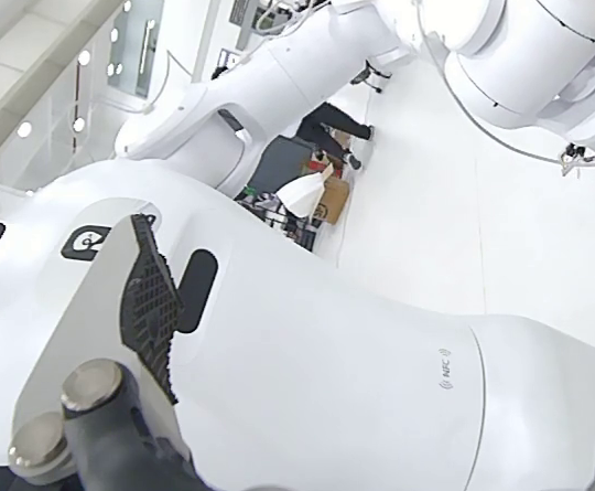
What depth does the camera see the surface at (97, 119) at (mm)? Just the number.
6166
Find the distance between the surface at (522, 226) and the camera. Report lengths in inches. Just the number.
85.2
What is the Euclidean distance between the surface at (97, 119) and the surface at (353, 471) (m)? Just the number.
6.333
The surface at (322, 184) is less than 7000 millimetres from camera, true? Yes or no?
yes
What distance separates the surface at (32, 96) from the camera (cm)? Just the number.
495.7
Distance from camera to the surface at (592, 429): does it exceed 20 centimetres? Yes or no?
yes
